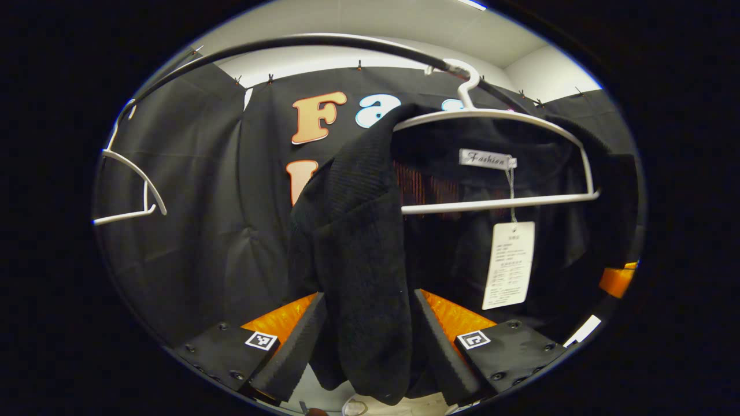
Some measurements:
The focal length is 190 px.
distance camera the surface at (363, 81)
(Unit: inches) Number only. 32.9
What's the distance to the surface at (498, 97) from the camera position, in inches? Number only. 31.3
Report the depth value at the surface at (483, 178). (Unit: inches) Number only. 5.7
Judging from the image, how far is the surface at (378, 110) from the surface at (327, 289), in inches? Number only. 38.2
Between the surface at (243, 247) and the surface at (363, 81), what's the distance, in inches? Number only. 48.3
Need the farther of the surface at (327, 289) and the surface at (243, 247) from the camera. surface at (243, 247)
